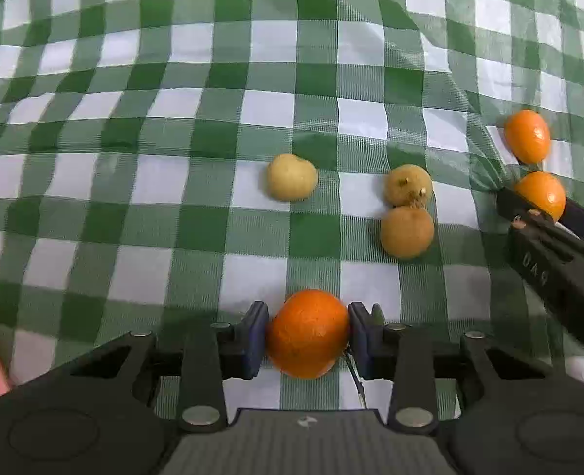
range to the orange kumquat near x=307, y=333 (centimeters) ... 12.6
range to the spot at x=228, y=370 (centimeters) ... 9.8
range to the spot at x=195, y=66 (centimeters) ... 23.3
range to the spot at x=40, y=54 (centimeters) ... 22.6
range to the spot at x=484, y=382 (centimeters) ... 6.7
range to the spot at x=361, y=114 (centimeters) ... 22.8
